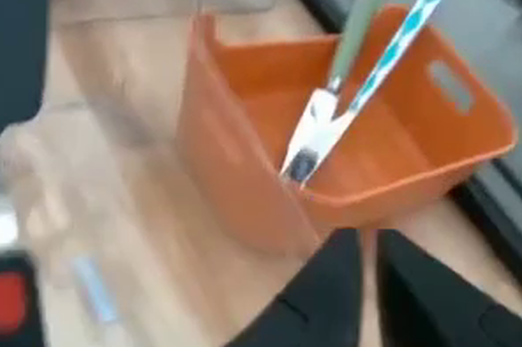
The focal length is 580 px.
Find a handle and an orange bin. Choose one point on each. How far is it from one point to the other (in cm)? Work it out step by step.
Handle: pixel (367, 2), depth ≈ 43.5 cm
Orange bin: pixel (432, 125), depth ≈ 43.8 cm
Difference across the image ≈ 10.6 cm
Depth difference = 43.8 − 43.5 = 0.3 cm
Total distance = √(difference across the image² + depth difference²) = √(10.6² + 0.3²) = 10.6 cm
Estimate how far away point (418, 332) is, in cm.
7.5
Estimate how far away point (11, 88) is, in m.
0.248
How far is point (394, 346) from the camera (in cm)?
8.8
